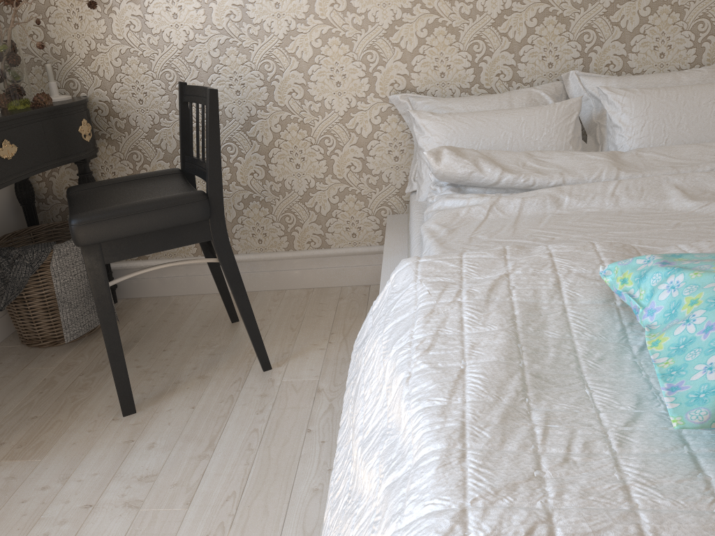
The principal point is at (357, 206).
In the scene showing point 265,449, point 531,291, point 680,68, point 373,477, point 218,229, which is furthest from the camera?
point 680,68

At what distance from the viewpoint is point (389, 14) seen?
2.13 m

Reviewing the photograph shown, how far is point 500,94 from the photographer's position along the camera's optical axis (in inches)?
81.1

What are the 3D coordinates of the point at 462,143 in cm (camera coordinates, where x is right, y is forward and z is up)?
(32, 190, 19)

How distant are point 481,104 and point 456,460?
1510 mm

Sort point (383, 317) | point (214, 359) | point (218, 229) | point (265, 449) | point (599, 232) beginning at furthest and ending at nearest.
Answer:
point (214, 359)
point (218, 229)
point (265, 449)
point (599, 232)
point (383, 317)

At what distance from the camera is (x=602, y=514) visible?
0.60 meters

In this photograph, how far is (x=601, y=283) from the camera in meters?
1.01

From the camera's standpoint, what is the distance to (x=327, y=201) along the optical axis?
2345mm

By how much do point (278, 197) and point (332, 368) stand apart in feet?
2.50

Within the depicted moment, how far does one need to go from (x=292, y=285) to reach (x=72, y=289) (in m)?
0.79

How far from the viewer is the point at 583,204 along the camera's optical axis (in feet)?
5.10

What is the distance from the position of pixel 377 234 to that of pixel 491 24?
2.84ft

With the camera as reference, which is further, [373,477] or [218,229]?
[218,229]

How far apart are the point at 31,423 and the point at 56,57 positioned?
129 cm

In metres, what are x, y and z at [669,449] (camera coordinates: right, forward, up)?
(0.34, 0.68, -0.27)

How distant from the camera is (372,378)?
3.35 feet

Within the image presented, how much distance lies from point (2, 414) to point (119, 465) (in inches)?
20.3

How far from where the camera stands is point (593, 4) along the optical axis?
2.07 meters

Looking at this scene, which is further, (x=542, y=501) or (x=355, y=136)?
(x=355, y=136)

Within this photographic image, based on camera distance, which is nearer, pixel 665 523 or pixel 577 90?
pixel 665 523

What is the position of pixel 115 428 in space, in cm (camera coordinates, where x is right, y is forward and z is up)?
(-65, 166, -60)

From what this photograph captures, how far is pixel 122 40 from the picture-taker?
2.23m
